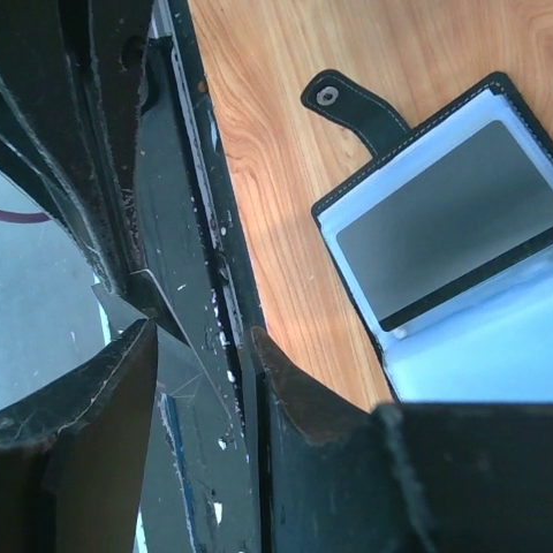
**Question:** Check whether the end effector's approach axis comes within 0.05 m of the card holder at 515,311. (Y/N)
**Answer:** N.

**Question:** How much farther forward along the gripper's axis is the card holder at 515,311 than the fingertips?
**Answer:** About 0.03 m.

